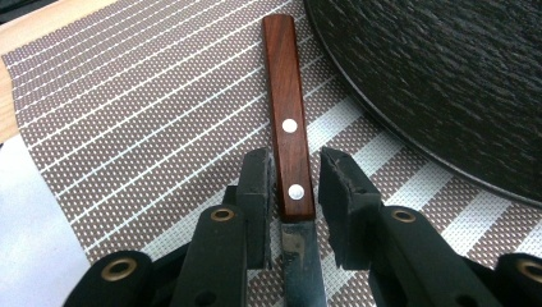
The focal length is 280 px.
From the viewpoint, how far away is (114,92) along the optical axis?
126 mm

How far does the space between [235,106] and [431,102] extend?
0.273 ft

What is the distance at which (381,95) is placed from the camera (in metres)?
0.107

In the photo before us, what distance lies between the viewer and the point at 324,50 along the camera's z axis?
111 mm

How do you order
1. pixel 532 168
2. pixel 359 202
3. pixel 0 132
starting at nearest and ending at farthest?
pixel 359 202 → pixel 532 168 → pixel 0 132

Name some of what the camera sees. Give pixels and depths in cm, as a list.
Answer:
- knife (290, 128): 9.9 cm
- dark round plate (449, 77): 12.4 cm
- striped placemat (129, 128): 12.0 cm

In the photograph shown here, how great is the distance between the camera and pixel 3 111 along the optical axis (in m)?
0.129

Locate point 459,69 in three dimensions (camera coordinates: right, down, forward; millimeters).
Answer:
(87, -39, 127)

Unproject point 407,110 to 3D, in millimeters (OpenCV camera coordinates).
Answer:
(53, -17, 107)

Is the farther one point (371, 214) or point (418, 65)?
point (418, 65)

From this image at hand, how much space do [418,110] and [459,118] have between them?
0.019 m

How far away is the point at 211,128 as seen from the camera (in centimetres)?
12.2

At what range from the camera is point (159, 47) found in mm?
137

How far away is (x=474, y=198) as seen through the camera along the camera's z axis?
0.115m

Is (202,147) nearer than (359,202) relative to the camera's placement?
No

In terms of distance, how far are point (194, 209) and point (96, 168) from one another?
0.045 m

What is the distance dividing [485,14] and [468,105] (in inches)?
2.44

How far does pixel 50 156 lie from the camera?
0.114m
